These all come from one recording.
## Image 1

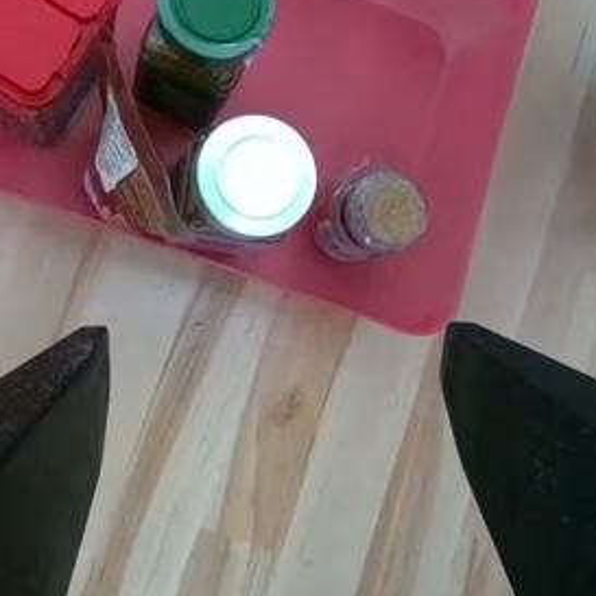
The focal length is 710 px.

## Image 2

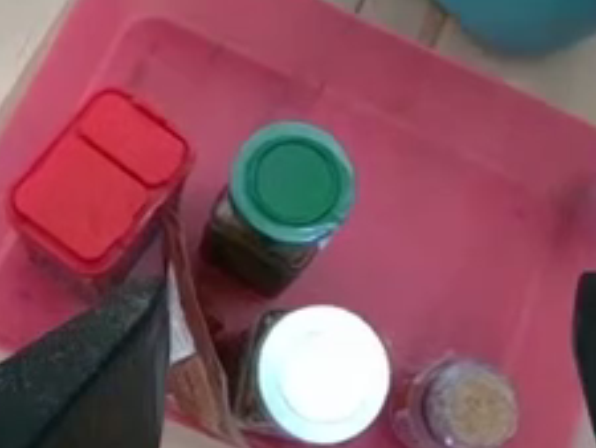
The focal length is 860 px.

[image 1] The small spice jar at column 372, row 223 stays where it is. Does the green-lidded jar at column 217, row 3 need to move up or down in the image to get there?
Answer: down
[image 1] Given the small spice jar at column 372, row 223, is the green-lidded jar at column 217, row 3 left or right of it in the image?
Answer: left
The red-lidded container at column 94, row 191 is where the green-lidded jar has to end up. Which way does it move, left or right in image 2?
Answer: left
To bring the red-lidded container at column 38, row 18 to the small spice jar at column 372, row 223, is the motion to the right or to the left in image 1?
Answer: right
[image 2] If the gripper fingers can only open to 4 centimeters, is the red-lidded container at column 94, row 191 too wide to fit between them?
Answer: yep
